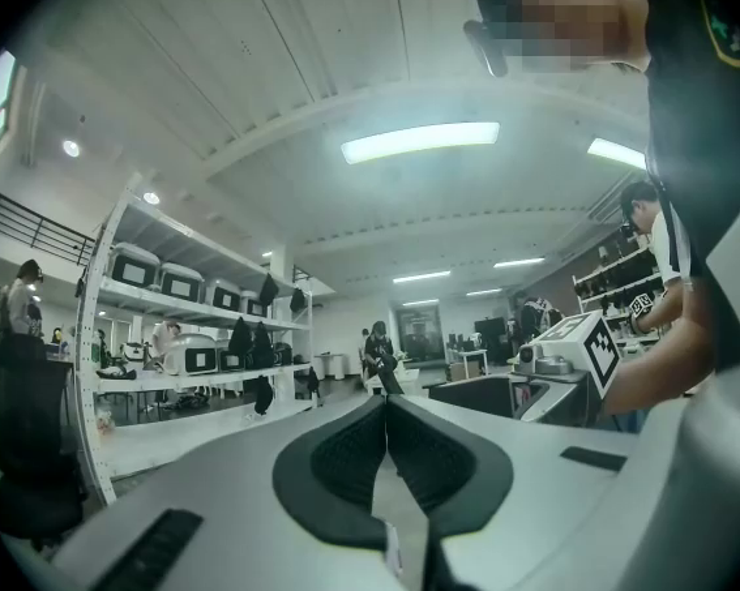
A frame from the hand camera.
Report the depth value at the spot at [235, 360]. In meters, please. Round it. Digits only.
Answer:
1.3
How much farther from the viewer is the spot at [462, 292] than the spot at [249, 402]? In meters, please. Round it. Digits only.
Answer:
2.0
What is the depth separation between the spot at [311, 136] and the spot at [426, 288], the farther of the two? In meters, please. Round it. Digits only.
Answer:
3.8
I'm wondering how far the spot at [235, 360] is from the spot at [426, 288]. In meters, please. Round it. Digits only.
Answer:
4.7
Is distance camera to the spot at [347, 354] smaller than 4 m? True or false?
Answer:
false
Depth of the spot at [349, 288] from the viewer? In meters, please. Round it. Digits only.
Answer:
5.0
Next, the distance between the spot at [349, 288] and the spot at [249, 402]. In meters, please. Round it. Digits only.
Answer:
3.3
